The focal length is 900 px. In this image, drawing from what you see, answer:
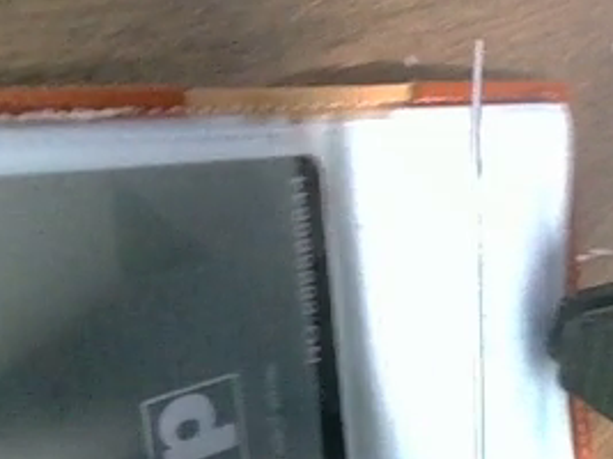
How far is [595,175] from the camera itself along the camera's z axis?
0.682 ft

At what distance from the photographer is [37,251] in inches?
4.14

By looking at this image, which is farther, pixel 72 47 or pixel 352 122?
pixel 352 122

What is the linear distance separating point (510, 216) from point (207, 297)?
7.0cm

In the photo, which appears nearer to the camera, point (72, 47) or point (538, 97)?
point (72, 47)

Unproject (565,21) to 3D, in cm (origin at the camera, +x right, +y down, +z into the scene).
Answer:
(5.8, -4.7, 19.8)

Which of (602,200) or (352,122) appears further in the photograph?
(602,200)

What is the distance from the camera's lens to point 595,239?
20.8 centimetres

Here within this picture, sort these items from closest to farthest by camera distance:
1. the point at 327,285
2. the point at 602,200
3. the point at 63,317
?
the point at 63,317 → the point at 327,285 → the point at 602,200

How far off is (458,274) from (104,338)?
0.222 feet

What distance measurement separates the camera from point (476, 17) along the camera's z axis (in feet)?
0.578

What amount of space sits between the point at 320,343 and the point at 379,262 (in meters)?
0.017

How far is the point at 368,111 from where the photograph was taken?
0.477ft

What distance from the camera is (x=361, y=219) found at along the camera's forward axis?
0.140 meters

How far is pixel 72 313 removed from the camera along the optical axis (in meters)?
0.107

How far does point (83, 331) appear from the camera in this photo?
0.108 meters

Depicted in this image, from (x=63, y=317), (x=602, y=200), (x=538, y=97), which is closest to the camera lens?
(x=63, y=317)

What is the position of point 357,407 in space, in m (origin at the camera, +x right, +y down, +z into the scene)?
(0.008, 0.027, 0.138)

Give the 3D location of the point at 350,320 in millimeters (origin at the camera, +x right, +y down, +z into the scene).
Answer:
(7, 14, 137)

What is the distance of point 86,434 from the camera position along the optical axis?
0.354ft

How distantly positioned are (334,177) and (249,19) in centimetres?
2.7

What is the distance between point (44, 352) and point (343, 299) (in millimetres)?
47
